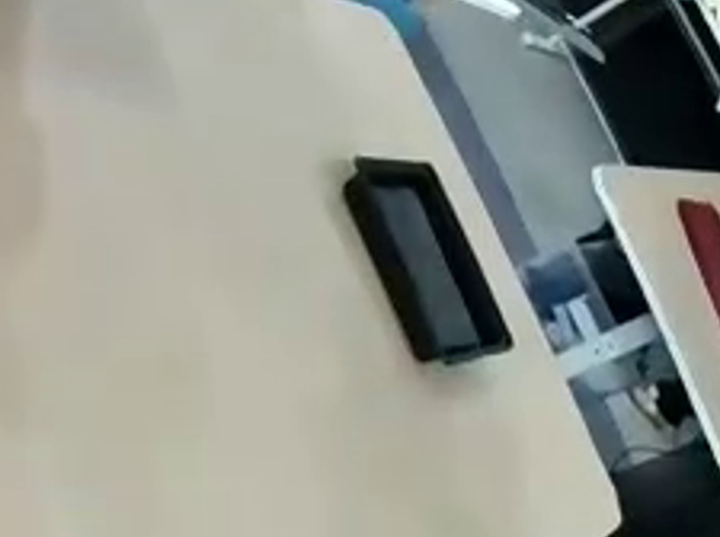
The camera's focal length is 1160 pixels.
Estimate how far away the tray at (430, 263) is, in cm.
98.9
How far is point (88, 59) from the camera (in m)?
0.757
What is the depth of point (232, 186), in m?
0.830
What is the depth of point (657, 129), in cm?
468.0
